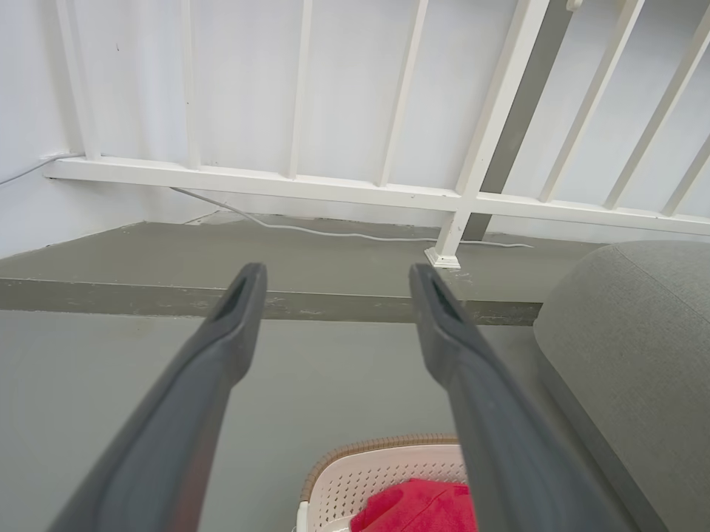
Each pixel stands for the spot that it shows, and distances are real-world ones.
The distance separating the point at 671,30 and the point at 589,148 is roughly 288 mm.
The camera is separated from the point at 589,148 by 933 mm.
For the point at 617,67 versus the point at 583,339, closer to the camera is the point at 583,339.
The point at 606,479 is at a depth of 554 mm.
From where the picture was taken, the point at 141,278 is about 670 mm away.
